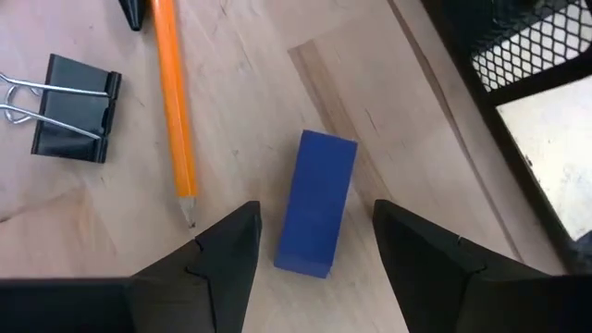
(1) If the small blue block located at <317, 203> were turned to face the black binder clip located at <75, 109>, would it be facing to the left or right in the photo?
Solution: Left.
(2) In standard image pixel coordinates, would the check x(the black binder clip located at <75, 109>) < x(the orange pencil located at <171, 110>) pass?
Solution: Yes.
(3) Which direction, right or left, should a viewer glance to move from the orange pencil located at <171, 110> over to the small blue block located at <317, 203> in this picture?
Solution: Right.
(4) Treating the picture as a map oriented with north at the top, which is further south: the orange pencil located at <171, 110> or the small blue block located at <317, 203>?
Solution: The small blue block.
